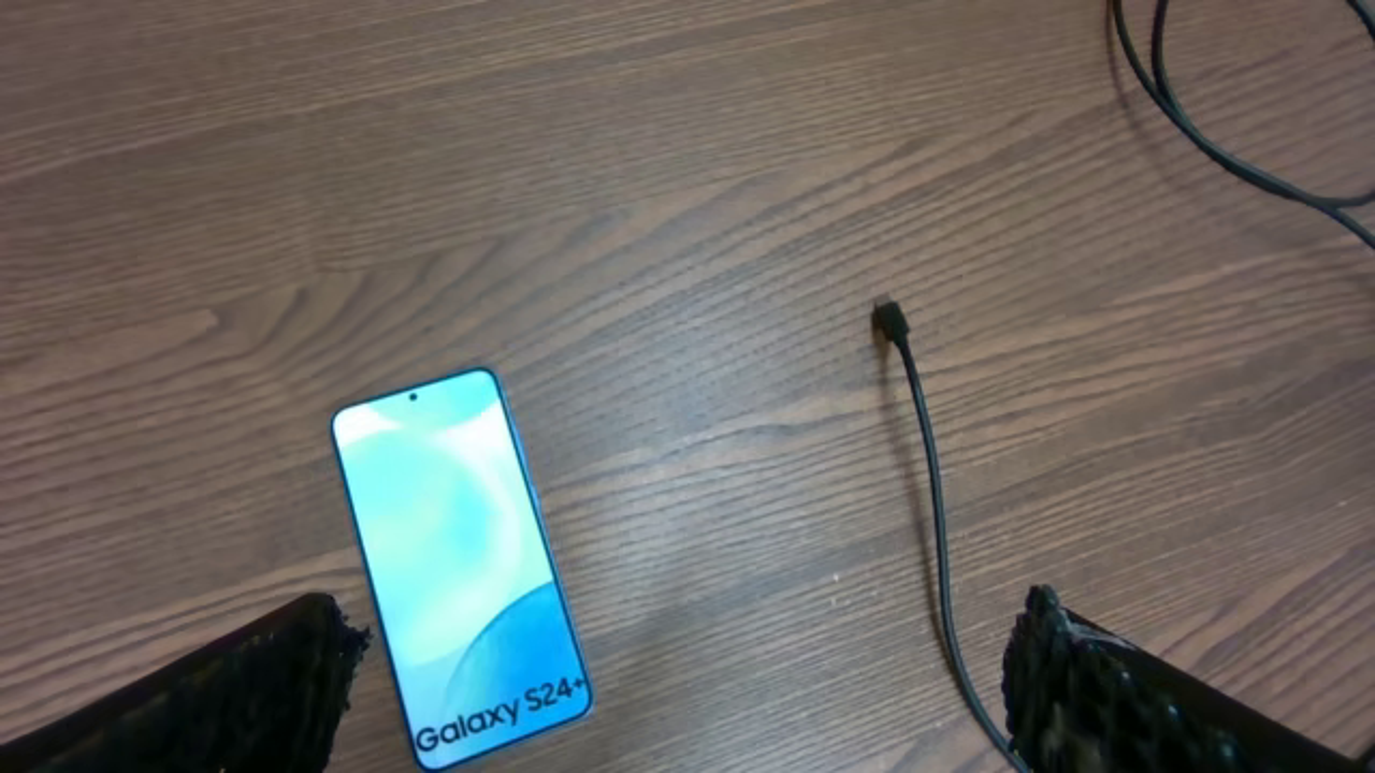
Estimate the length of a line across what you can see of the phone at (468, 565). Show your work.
Physical size ~ 7.4 cm
Endpoints: (371, 594), (547, 543)
Apparent size = sqrt((547 - 371)**2 + (594 - 543)**2) = 183 px
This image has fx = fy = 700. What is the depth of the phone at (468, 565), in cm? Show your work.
Depth = focal length * physical size / apparent size = 700 * 7.4 / 183 = 28.3 cm
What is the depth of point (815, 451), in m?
0.337
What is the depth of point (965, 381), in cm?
35.6
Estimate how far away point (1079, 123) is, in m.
0.402
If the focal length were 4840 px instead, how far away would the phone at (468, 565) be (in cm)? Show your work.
Depth = focal length * physical size / apparent size = 4840 * 7.4 / 183 = 195.7 cm
